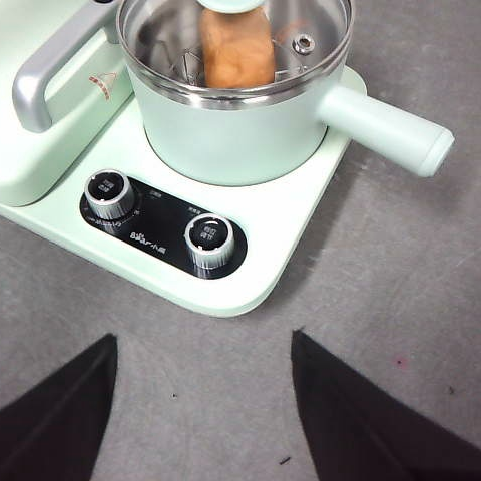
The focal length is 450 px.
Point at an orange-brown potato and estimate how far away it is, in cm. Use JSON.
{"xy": [236, 39], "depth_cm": 30.2}
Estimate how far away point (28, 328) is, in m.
0.36
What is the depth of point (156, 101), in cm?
29.7
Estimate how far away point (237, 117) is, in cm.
28.0
